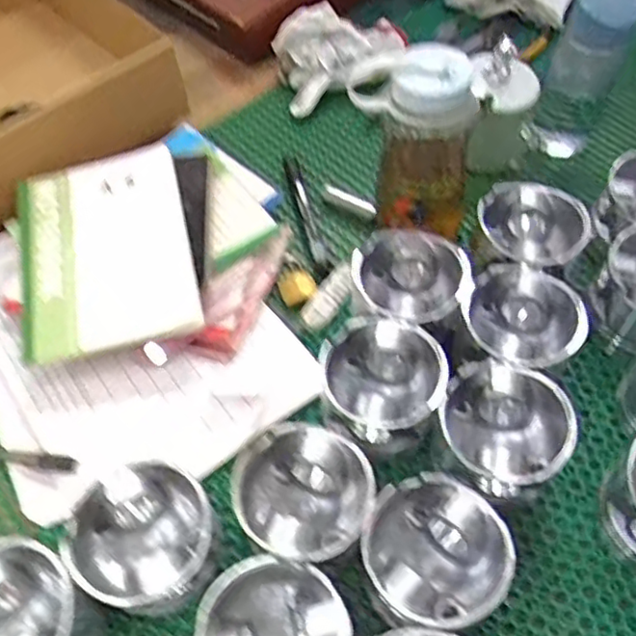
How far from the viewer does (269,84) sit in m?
0.741

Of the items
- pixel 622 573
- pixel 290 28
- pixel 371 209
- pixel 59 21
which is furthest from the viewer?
pixel 59 21

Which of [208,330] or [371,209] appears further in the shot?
[371,209]

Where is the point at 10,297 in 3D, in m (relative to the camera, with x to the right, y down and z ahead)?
(-0.257, -0.017, 0.554)

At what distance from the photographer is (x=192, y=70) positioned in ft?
2.528

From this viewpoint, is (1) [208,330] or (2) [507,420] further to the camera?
(1) [208,330]

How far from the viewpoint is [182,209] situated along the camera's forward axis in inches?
22.60

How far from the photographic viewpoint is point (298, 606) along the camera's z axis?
0.416 m

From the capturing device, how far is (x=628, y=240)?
52.0 cm

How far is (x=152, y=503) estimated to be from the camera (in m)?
0.441

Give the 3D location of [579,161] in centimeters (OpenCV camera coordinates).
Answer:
(26.7, -16.0, 67.6)

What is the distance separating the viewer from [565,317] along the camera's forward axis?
0.510 meters

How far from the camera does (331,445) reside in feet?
1.439

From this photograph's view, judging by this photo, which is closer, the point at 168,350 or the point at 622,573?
the point at 622,573

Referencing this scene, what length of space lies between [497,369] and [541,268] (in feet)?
0.332

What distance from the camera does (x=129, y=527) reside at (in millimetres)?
433

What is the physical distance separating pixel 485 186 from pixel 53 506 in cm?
49.8

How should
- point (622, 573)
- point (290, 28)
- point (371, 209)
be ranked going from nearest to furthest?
point (622, 573) < point (371, 209) < point (290, 28)

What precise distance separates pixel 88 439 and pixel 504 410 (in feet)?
1.027

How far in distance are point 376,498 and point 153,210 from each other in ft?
1.038

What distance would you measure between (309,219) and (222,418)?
0.704ft

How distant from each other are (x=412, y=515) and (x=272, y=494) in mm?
98

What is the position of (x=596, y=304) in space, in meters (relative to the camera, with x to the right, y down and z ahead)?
(0.227, -0.011, 0.540)
